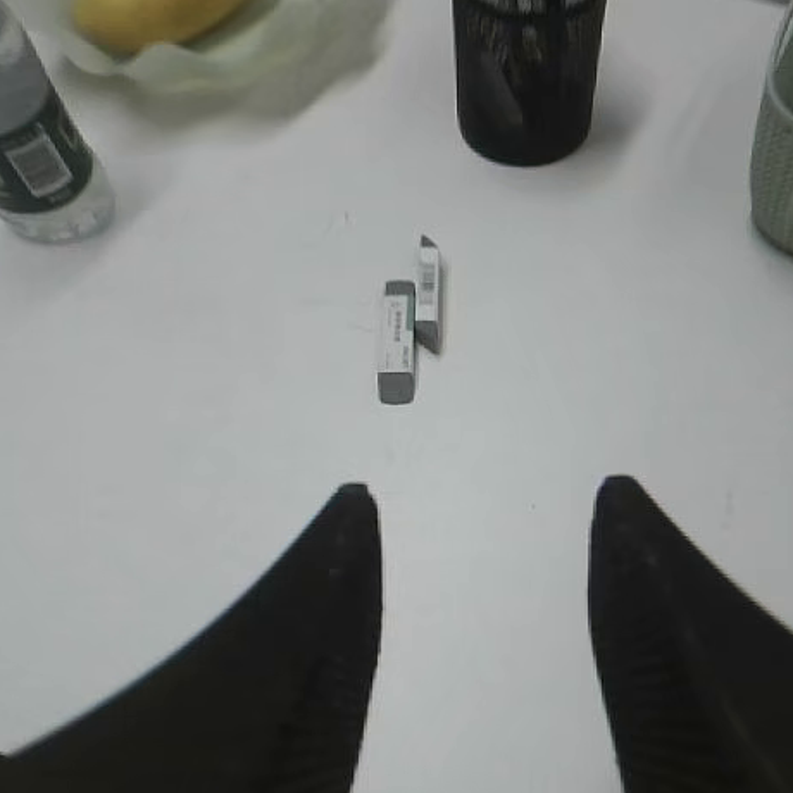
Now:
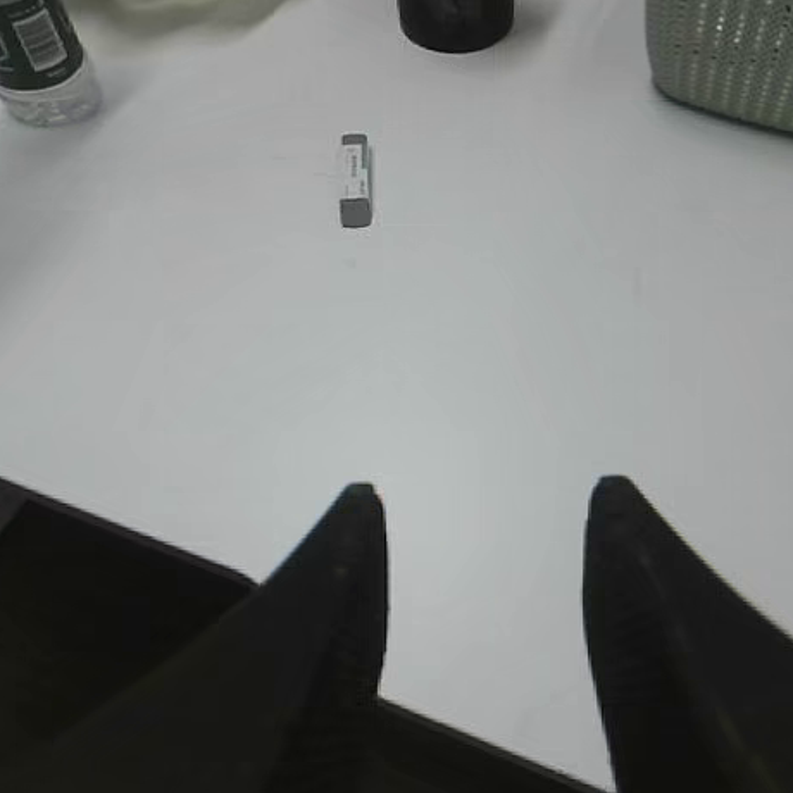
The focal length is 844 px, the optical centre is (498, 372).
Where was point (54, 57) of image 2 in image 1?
[56, 181]
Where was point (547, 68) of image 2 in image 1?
[627, 189]
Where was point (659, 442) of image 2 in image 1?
hidden
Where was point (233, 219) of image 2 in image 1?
[256, 386]
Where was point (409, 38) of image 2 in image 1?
[469, 146]
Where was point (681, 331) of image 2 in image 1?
[775, 580]
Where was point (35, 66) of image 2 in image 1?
[34, 192]
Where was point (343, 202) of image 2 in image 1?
[383, 375]
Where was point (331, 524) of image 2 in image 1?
on the gripper
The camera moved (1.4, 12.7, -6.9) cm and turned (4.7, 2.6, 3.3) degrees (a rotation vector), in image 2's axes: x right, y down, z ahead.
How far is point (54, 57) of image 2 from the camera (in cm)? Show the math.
Match in image 1: (56, 181)
Lens distortion: small
Corrected for the turn = (56, 181) rotated by (-4.7, -2.6, -3.3) degrees = (4, 276)
Parallax in y = 276 - 57 = 219 px
Pixels from centre = 276 - 372 = -96 px
Depth = (focal length * move down - pixels from centre * move ahead) / parallax = (844 * 12.7 - (-96) * (-6.9)) / 219 = (10718.8 - 662.4) / 219 = 10056.4 / 219 = 45.9 cm
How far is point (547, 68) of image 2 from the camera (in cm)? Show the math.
Match in image 1: (627, 189)
Lens distortion: small
Corrected for the turn = (627, 189) rotated by (-4.7, -2.6, -3.3) degrees = (578, 255)
Parallax in y = 255 - 68 = 187 px
Pixels from centre = 255 - 372 = -117 px
Depth = (focal length * move down - pixels from centre * move ahead) / parallax = (844 * 12.7 - (-117) * (-6.9)) / 187 = (10718.8 - 807.3) / 187 = 9911.5 / 187 = 53.0 cm
